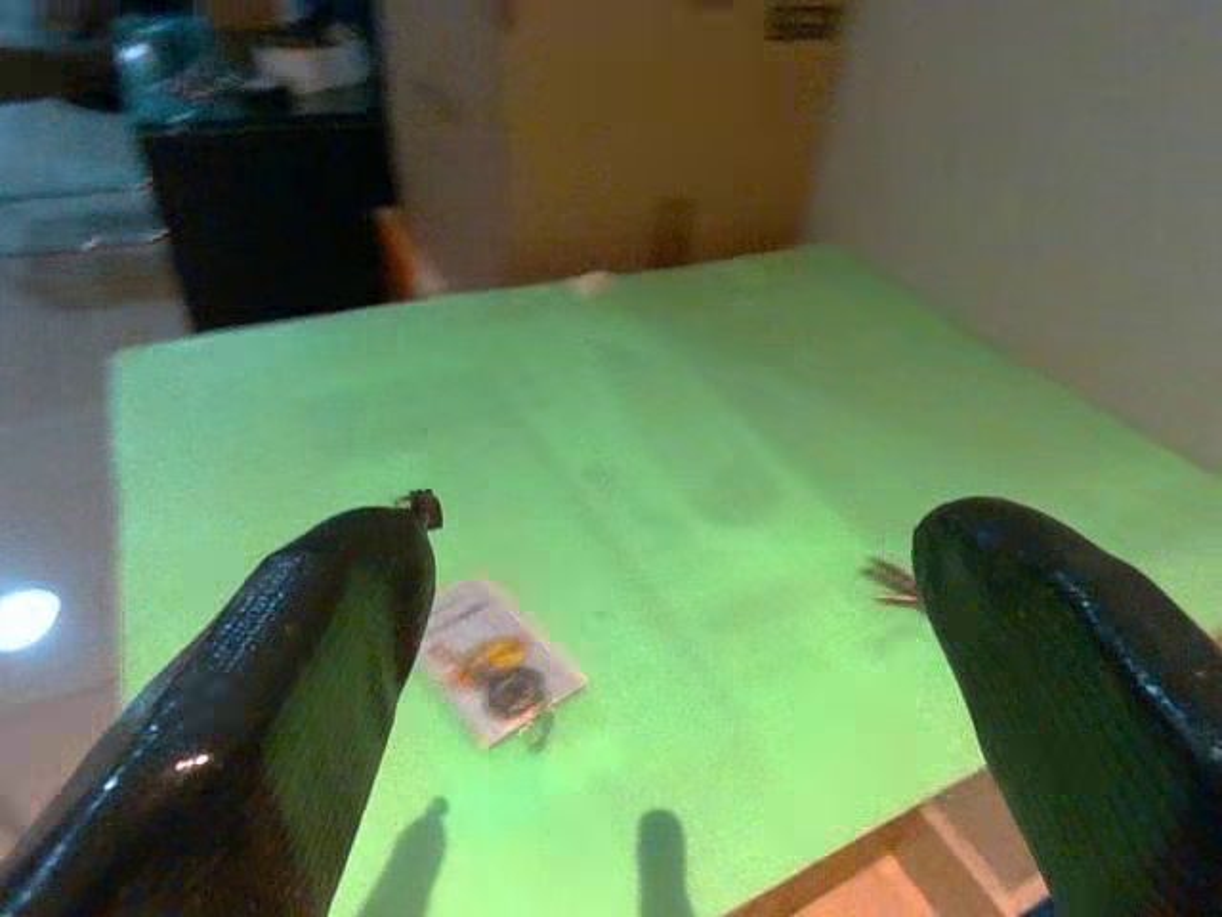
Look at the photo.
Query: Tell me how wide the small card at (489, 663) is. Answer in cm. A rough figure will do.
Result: That'd be about 5 centimetres.
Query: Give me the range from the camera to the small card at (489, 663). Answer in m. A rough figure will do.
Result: Roughly 0.33 metres from the viewpoint.
